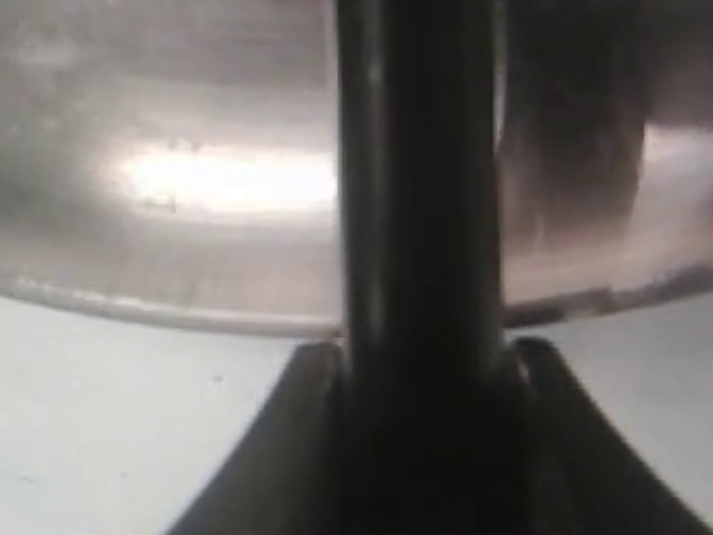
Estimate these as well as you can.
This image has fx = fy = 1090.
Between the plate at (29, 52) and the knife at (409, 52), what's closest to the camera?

The closer one is the knife.

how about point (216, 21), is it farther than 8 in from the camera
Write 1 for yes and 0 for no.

0

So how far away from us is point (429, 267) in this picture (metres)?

The depth is 0.101 m.

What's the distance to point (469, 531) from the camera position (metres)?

0.106 m, roughly.

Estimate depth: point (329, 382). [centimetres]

That's 10.9 cm.

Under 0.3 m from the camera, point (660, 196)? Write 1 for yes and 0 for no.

1

